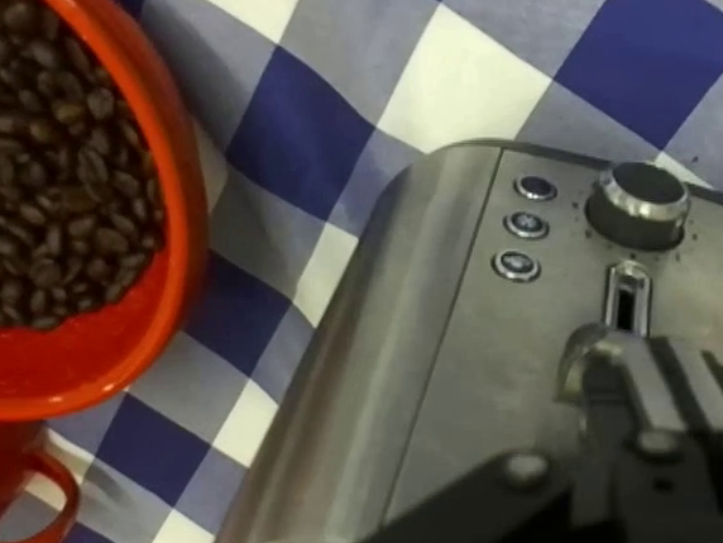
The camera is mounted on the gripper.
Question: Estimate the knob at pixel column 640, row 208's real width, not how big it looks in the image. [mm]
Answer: 25 mm.

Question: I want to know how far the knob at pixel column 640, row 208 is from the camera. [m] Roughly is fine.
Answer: 0.24 m.

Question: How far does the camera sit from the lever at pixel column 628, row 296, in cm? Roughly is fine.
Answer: 23 cm.

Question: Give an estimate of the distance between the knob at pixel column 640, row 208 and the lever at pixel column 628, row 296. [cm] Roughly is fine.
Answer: 3 cm.

